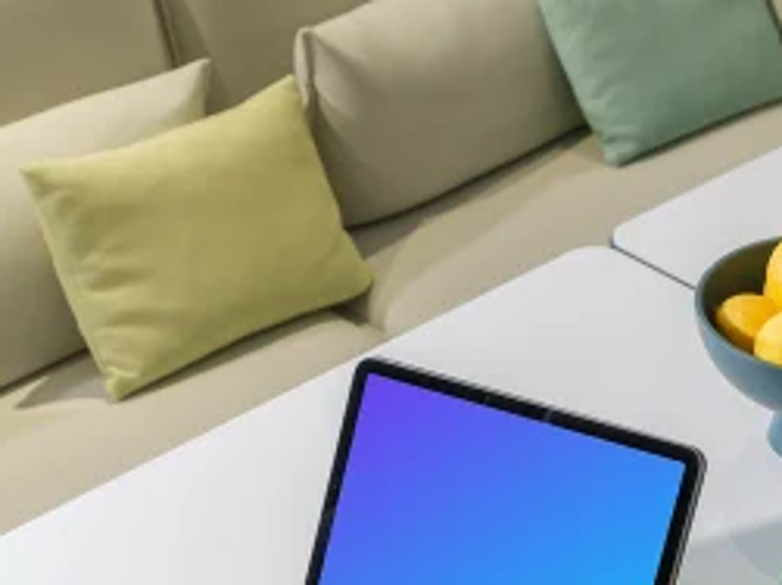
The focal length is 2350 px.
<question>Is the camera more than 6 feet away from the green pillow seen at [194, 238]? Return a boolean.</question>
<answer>true</answer>
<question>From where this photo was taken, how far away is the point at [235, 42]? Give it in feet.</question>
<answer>10 feet from the camera.</answer>
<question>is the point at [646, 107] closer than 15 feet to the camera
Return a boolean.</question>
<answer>true</answer>
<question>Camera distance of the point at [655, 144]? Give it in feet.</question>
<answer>Roughly 10 feet.</answer>
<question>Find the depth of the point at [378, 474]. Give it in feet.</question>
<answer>It's about 6 feet away.</answer>
